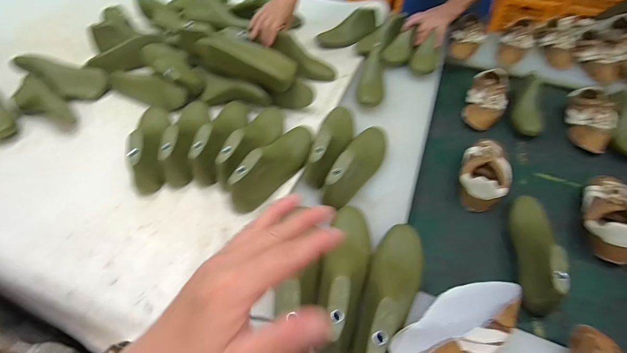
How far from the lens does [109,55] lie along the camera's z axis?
34.06 inches

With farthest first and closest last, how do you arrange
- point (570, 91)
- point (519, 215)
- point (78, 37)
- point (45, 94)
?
point (78, 37), point (570, 91), point (45, 94), point (519, 215)

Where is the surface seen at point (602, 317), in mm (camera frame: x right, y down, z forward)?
(518, 253, 549)

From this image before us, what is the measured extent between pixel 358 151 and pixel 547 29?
97.0 centimetres

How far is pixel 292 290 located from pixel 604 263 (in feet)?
2.045

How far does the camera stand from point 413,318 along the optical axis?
0.451 m

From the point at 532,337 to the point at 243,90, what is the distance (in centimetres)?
75.1

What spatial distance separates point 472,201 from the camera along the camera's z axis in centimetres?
65.6

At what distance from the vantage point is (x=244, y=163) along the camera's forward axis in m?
0.562

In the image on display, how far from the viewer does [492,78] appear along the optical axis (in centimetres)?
89.0

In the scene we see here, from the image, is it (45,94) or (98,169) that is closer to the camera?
(98,169)

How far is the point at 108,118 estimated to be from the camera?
0.773 metres

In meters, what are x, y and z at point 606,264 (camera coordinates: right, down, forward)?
(0.568, 0.171, 0.592)

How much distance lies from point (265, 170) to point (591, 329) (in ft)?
1.860

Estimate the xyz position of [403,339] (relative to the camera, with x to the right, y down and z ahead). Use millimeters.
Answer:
(116, 210, 393)

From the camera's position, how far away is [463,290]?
18.74 inches

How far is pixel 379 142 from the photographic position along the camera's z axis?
0.635m

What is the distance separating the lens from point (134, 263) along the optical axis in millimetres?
520

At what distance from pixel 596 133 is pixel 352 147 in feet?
2.187

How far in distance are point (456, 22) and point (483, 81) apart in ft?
1.061

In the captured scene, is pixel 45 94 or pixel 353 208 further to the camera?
pixel 45 94

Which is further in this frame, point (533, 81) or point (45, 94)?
point (533, 81)

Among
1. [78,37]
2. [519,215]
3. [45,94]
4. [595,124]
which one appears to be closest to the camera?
[519,215]
